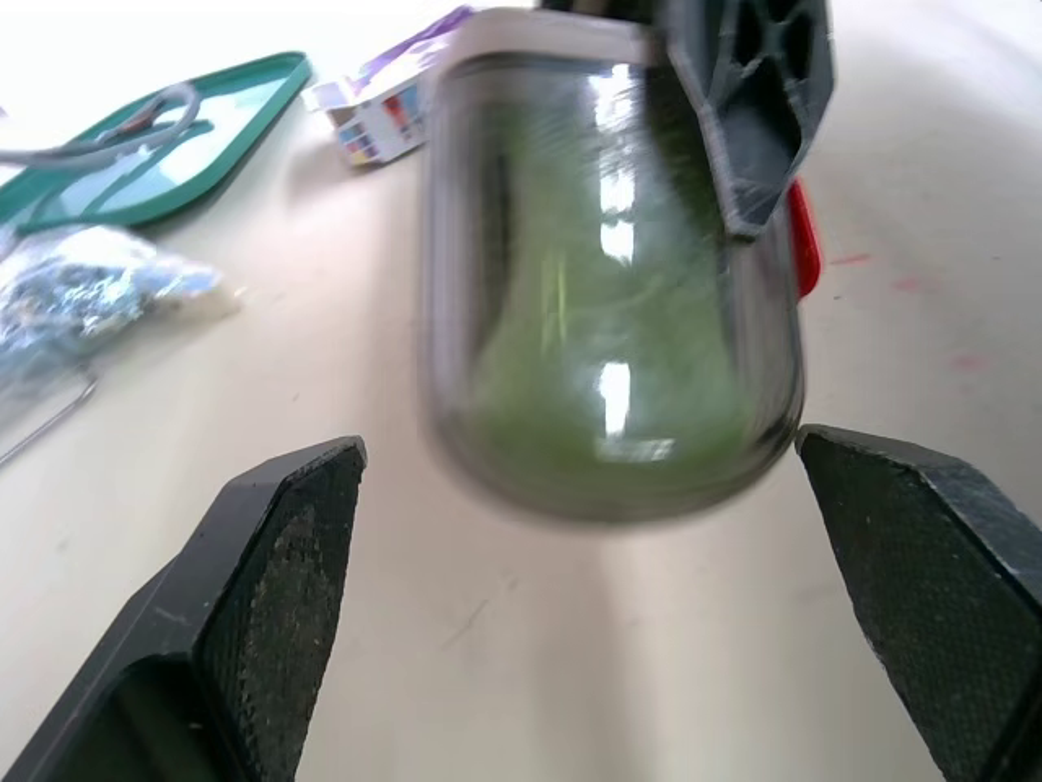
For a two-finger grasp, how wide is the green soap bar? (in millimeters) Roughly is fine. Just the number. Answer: 36
